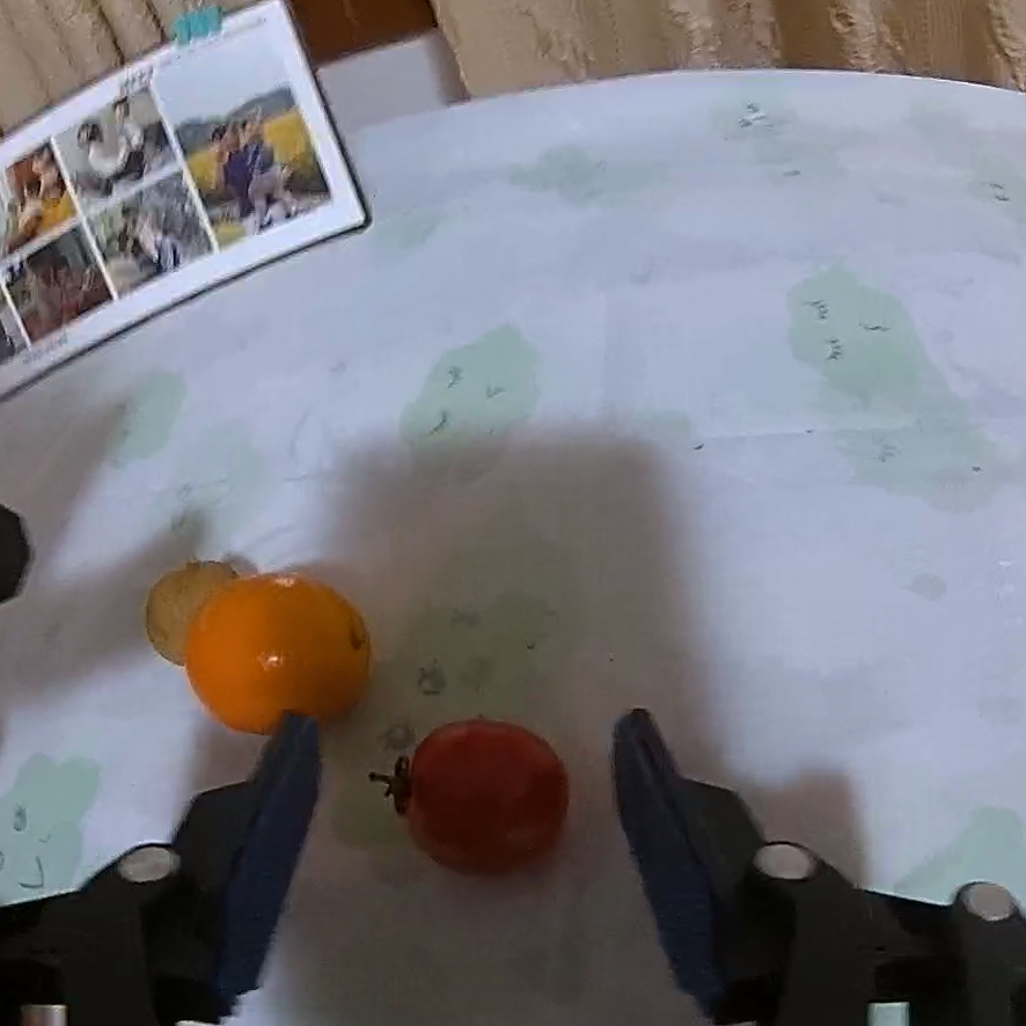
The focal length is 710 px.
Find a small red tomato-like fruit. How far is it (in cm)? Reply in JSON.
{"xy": [483, 791], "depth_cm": 11.5}
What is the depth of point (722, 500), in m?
0.165
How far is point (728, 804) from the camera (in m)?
0.087
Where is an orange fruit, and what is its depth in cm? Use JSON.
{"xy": [271, 645], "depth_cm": 13.9}
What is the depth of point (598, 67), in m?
0.532
